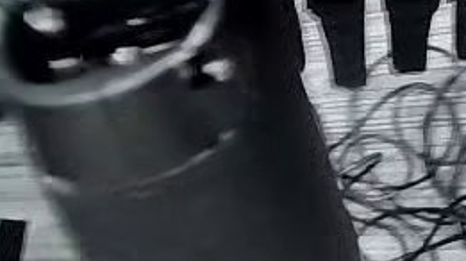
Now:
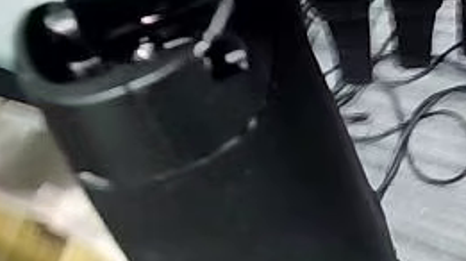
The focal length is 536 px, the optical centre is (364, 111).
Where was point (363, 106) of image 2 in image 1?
hidden
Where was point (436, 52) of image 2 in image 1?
hidden
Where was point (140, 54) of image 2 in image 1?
moved
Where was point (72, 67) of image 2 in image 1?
on the gripper
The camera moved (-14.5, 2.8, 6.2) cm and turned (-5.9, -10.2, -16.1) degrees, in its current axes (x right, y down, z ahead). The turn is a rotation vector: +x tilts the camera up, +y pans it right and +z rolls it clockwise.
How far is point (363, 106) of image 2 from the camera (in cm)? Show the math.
Match in image 1: hidden, so can't triangulate
Depth ≈ 67.6 cm
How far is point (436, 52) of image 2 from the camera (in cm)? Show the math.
Match in image 1: hidden, so can't triangulate
Depth ≈ 65.1 cm
